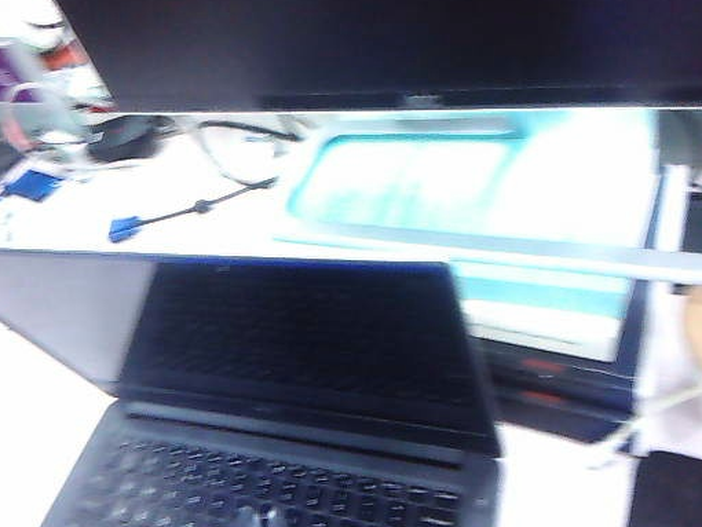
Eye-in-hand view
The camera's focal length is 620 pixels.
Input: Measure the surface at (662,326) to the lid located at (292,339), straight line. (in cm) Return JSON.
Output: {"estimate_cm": 27.3}
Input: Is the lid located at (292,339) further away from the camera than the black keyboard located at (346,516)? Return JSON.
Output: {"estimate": false}
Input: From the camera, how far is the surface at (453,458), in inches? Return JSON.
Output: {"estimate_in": 16.3}
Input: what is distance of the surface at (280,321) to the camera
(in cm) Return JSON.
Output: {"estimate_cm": 31.4}
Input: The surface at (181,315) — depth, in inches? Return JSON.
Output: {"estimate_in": 13.2}
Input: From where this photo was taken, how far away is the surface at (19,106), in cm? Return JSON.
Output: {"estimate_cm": 84.8}
